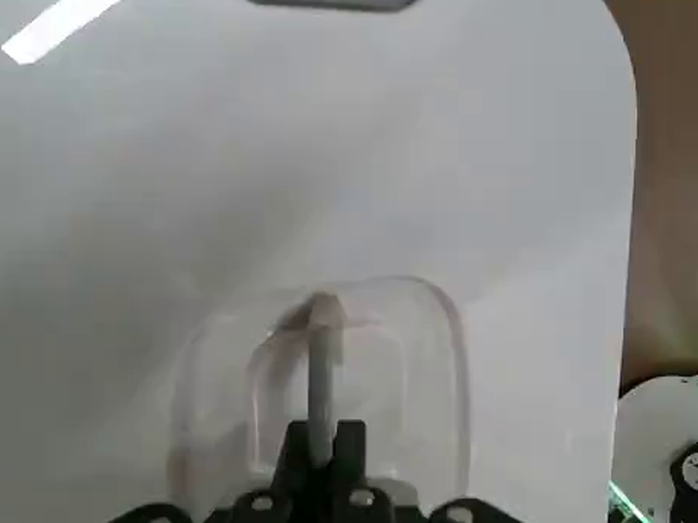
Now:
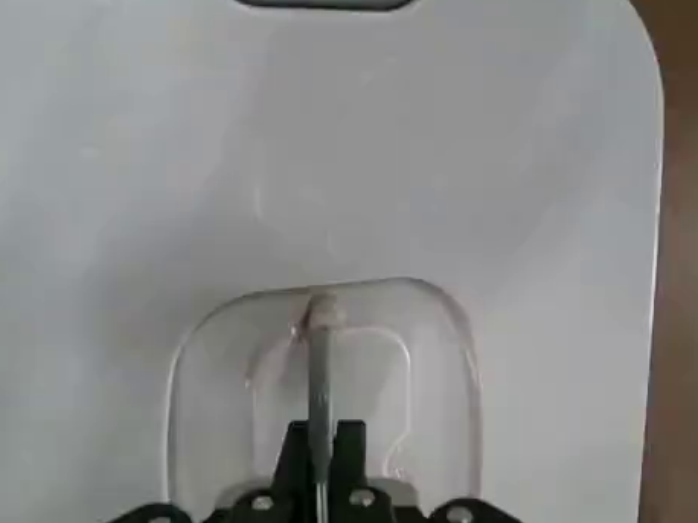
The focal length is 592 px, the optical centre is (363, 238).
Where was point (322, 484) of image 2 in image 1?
moved
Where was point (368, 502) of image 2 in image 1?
on the gripper
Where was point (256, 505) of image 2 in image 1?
on the gripper
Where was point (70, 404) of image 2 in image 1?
out of view
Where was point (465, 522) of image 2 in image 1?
on the gripper
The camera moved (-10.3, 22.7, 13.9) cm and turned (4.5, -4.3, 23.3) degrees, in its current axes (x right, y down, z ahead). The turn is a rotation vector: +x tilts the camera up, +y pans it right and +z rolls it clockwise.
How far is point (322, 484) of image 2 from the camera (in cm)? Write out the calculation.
Same point in image 1: it moved, so can't triangulate
Depth by eye ≈ 13.7 cm
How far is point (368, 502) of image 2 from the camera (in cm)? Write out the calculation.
Same point in image 1: it moves with the camera, so can't triangulate
Depth by eye ≈ 10.6 cm
